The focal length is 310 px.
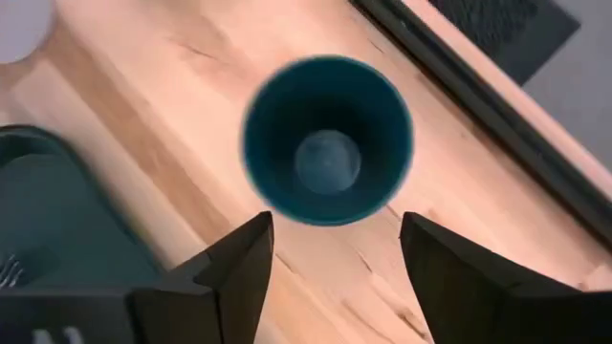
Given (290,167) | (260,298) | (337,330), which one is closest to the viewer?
(260,298)

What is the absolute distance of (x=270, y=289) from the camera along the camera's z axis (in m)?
0.250

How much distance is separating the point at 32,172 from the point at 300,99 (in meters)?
0.259

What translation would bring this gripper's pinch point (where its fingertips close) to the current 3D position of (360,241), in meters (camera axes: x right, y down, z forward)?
(0.030, 0.035, 0.139)

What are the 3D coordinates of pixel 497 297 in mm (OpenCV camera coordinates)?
(36, 24, 59)

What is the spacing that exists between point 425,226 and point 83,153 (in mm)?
301

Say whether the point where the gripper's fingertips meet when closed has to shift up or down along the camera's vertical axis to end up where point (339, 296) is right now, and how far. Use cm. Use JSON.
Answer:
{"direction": "down", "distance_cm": 7.9}

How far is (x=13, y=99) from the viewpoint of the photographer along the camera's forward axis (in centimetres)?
28.3

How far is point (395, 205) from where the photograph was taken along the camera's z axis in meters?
0.248

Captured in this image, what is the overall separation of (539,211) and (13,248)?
1.436ft

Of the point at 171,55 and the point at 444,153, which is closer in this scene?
the point at 444,153

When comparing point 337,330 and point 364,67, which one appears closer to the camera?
point 364,67

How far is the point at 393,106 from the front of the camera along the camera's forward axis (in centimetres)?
15.3

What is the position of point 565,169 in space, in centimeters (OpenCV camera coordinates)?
(18.8, -0.3, 22.6)

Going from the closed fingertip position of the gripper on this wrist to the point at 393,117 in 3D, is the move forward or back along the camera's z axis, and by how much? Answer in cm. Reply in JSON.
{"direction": "forward", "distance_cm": 4.8}

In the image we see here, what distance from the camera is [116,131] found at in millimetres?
273

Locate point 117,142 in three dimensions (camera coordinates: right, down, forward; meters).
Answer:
(-0.171, -0.028, 0.272)

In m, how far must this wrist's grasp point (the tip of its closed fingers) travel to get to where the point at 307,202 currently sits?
0.078

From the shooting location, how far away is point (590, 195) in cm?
22.5

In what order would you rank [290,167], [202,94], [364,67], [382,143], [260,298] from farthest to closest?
[202,94] > [290,167] > [382,143] > [364,67] > [260,298]

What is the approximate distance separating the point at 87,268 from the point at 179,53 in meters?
0.202

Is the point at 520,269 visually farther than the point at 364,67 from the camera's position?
No

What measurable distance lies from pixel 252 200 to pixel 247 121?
0.118 meters

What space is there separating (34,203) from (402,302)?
323 millimetres

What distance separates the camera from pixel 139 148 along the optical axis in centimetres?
27.0

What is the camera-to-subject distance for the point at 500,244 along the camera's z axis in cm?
24.0

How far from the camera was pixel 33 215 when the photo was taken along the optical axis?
267mm
